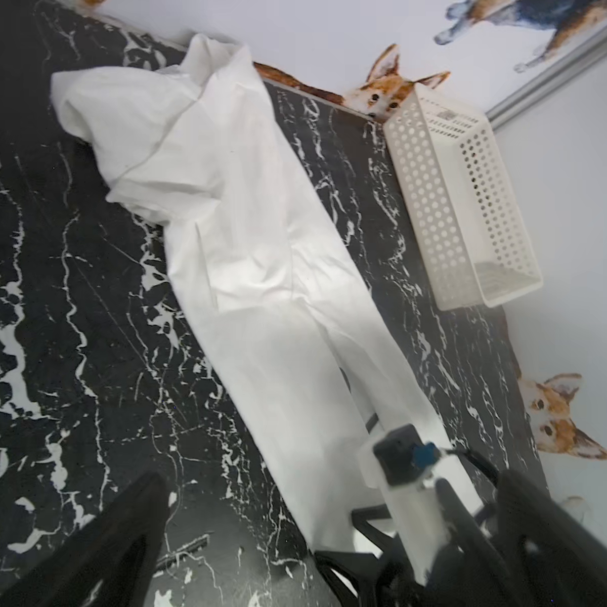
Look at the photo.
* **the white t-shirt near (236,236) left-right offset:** Left: 3.8 in.
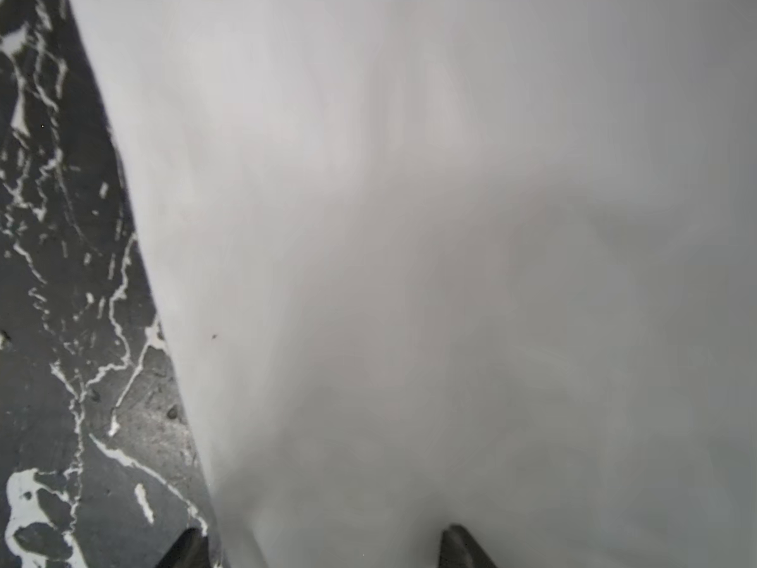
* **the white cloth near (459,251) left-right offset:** Right: 1.0 in.
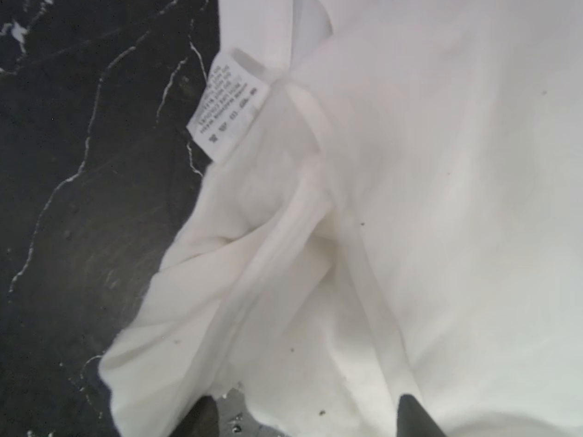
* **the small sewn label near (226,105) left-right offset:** Left: 1.2 in.
